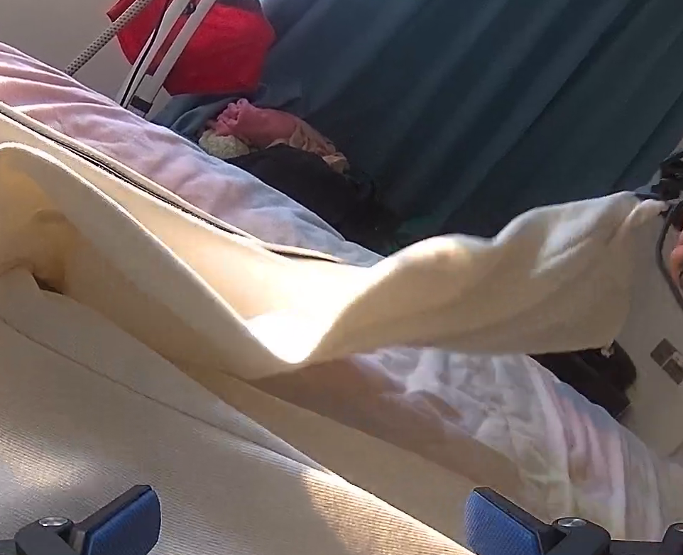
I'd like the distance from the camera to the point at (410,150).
About 1.7 m from the camera.
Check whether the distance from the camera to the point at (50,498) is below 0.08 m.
No
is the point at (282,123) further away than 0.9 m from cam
Yes
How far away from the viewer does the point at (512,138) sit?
The point at (512,138) sits about 1.8 m away.
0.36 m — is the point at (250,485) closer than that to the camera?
Yes
